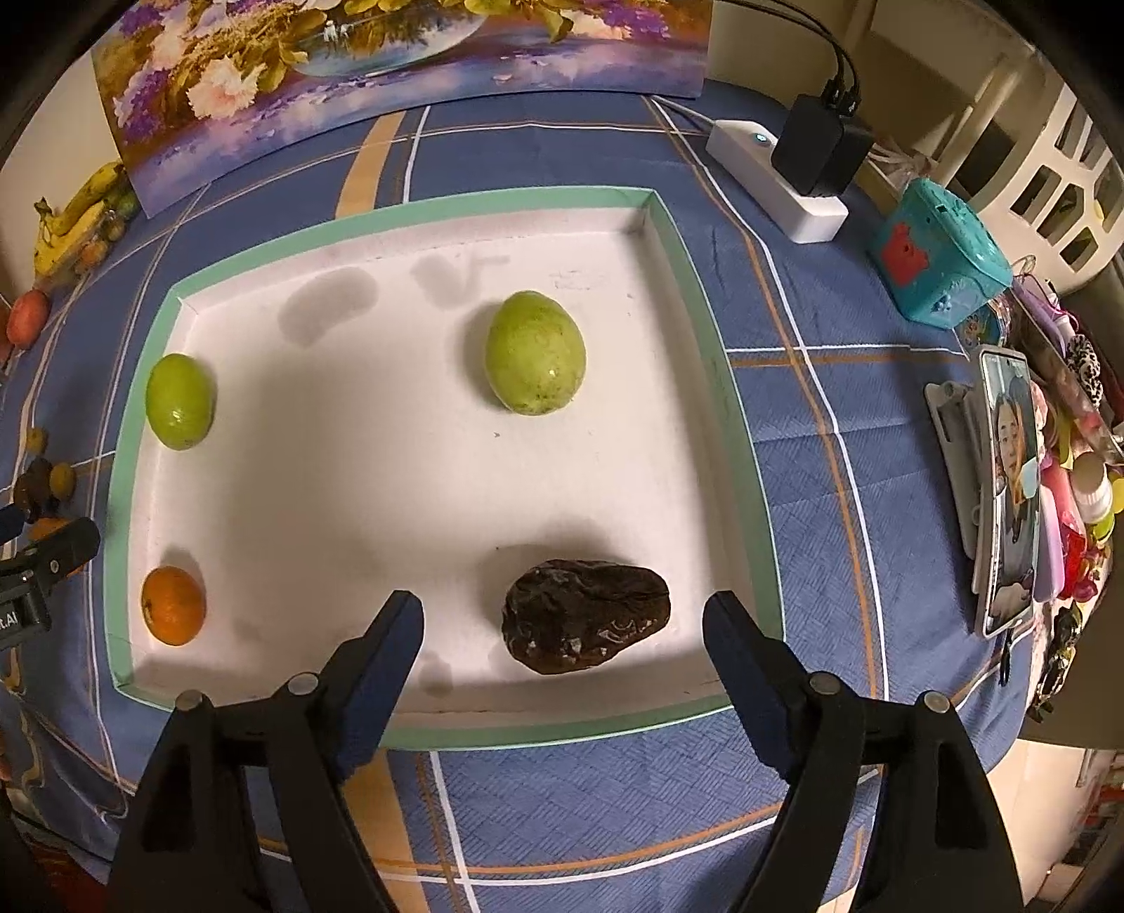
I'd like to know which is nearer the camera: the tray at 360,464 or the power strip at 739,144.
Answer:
the tray
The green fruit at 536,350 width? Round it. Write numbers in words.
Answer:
four centimetres
